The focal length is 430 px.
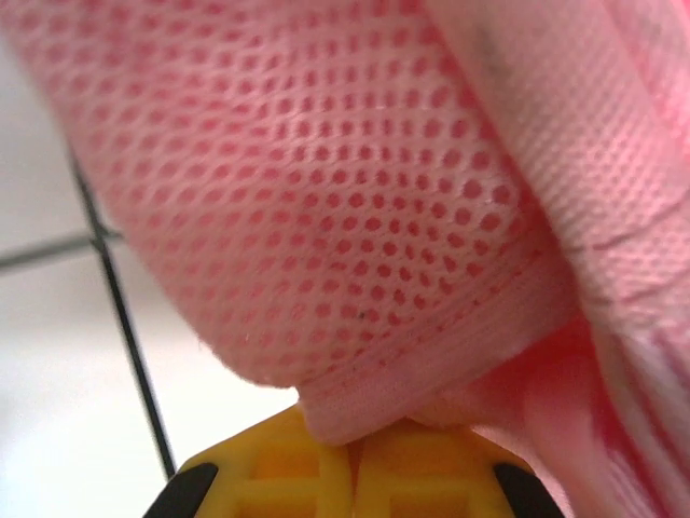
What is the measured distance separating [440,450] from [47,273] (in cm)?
12.7

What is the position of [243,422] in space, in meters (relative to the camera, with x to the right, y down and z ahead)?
(-0.032, 0.051, 0.135)

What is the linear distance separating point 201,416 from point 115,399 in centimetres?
2.7

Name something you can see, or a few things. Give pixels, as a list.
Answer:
- pink mesh fabric (323, 216)

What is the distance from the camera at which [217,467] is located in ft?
0.21

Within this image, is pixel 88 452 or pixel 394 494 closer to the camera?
pixel 394 494

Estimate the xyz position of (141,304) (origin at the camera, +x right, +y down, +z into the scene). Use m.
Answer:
(-0.063, 0.013, 0.132)

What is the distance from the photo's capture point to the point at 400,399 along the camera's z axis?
0.211 feet

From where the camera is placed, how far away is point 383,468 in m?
0.06

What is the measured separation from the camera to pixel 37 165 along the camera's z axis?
129mm

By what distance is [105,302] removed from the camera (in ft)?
0.43

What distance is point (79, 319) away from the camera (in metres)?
0.13

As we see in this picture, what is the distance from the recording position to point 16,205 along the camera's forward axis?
0.13 m

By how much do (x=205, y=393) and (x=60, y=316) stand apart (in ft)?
0.17

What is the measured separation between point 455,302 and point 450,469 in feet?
0.08

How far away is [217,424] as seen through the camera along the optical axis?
5.32 inches

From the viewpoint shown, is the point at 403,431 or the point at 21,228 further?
the point at 21,228
